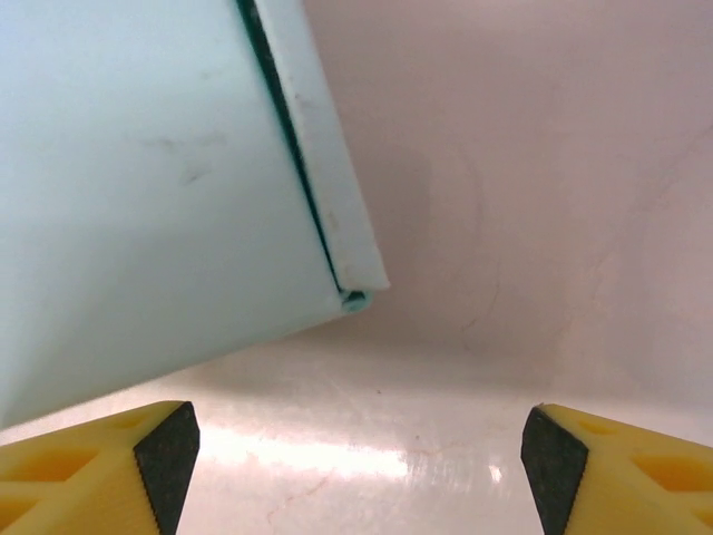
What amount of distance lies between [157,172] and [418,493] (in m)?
0.102

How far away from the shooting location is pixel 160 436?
7.9 centimetres

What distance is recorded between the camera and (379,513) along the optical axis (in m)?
0.117

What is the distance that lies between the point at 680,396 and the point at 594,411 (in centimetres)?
2.2

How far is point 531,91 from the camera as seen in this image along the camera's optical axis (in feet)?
0.324

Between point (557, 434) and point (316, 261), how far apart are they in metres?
0.055

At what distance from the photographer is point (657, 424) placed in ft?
0.363

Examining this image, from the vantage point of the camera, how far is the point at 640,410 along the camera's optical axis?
11.0 centimetres

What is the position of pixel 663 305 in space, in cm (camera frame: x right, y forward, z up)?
(7.6, 10.6, -0.9)

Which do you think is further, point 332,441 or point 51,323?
point 332,441

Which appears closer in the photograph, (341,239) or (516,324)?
(341,239)

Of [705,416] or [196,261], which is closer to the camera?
[196,261]

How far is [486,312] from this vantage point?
0.107 metres

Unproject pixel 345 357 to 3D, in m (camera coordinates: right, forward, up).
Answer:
(-0.002, 0.110, -0.023)

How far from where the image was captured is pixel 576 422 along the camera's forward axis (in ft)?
0.260

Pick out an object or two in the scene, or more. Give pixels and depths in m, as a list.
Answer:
- box [144,190]: 0.060 m

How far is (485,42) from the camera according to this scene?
9.7 centimetres

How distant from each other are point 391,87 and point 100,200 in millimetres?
67
